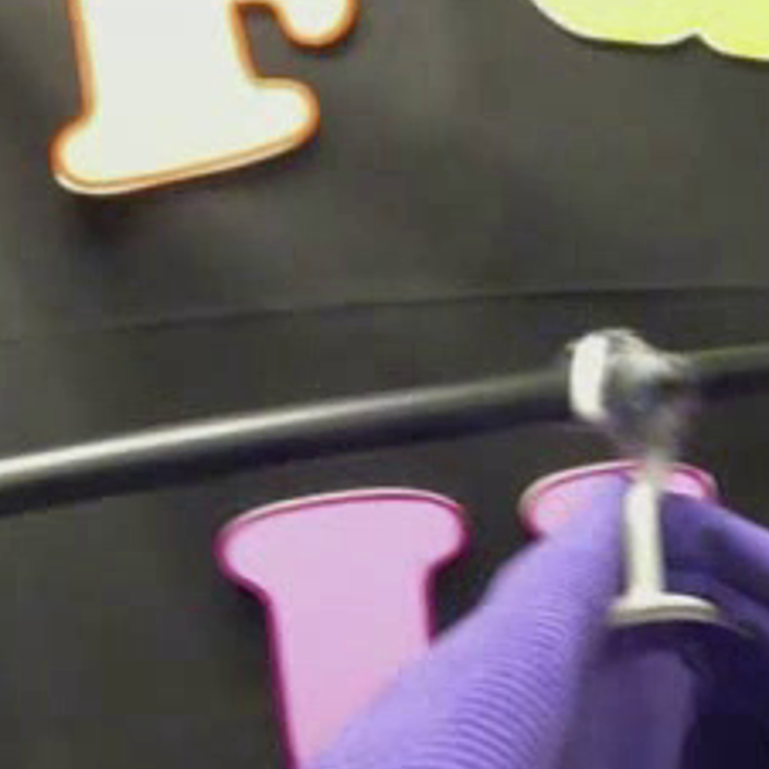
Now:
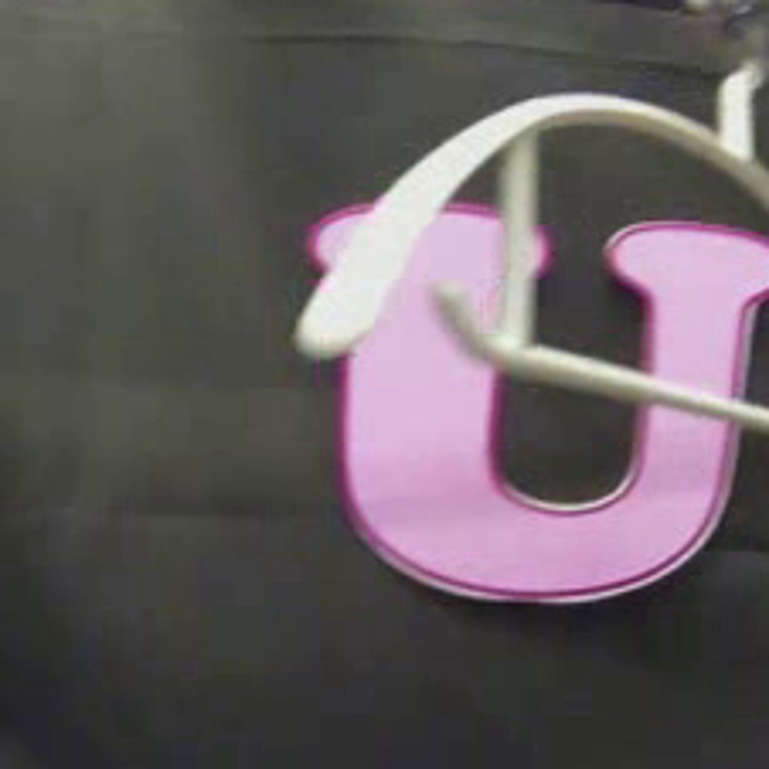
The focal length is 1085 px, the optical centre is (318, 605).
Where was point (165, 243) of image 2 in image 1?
[71, 573]
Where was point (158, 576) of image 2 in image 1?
out of view
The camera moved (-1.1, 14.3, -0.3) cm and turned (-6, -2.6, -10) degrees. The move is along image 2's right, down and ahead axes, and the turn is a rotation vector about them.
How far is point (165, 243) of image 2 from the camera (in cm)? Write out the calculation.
In image 1: (71, 573)
Lens distortion: too large to triangulate
Estimated depth ≈ 63.1 cm
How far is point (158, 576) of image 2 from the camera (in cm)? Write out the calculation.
In image 1: out of view, so can't triangulate
Estimated depth ≈ 66.8 cm
